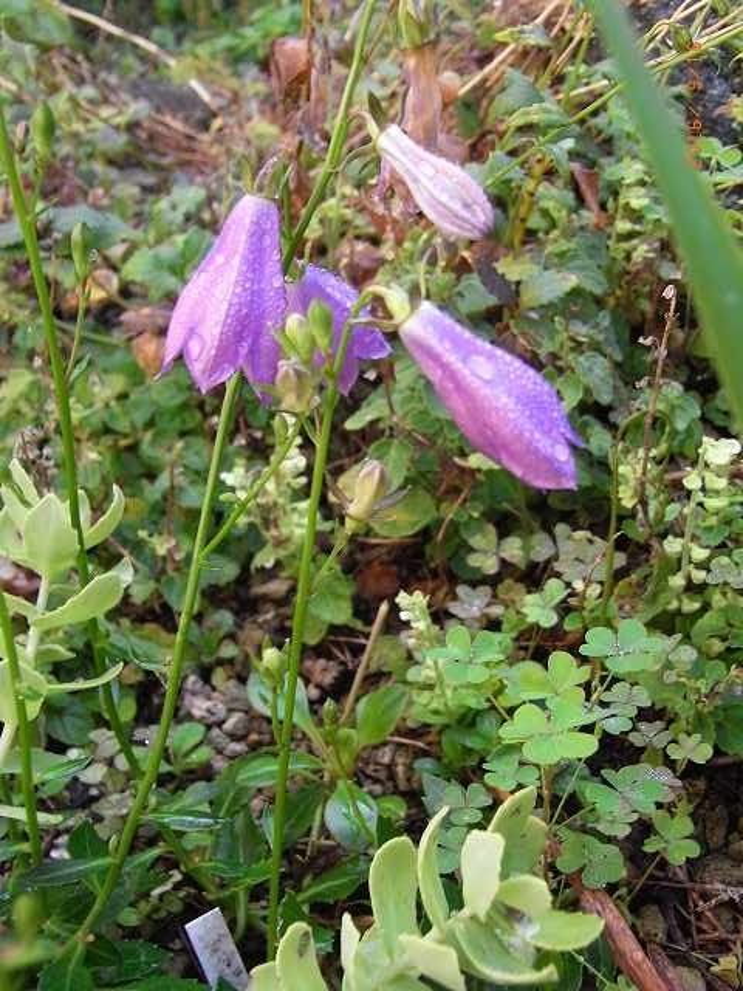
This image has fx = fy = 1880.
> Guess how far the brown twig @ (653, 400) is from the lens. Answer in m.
~0.445 m.
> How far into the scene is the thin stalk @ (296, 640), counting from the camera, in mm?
~347 mm.
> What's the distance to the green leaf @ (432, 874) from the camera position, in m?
~0.322 m.
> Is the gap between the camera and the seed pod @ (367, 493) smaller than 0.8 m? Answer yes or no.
Yes.
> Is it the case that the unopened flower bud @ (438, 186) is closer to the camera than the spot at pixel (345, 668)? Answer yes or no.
Yes.
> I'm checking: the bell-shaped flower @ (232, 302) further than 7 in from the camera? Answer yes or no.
Yes.
